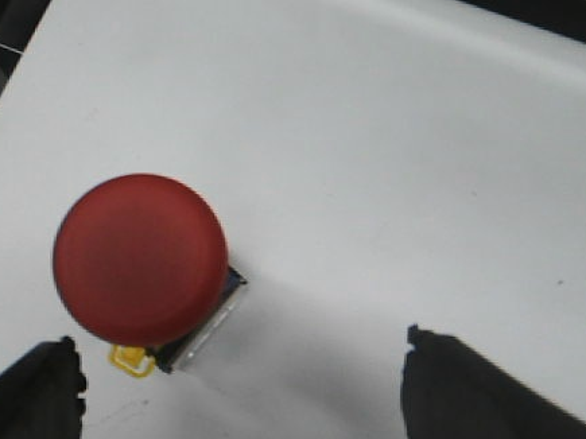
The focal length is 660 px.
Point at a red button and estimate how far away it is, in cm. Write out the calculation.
Location: (139, 260)
Edges: (82, 326), (213, 212)
Span in pixels = √((213 − 82)² + (326 − 212)²) = 174 px
Real span ≈ 3.7 cm
Depth = focal length × real span ÷ span in pixels = 660 × 3.7 ÷ 174 = 14.0 cm
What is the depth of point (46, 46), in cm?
23.9
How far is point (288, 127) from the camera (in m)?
0.229
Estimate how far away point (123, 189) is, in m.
0.146
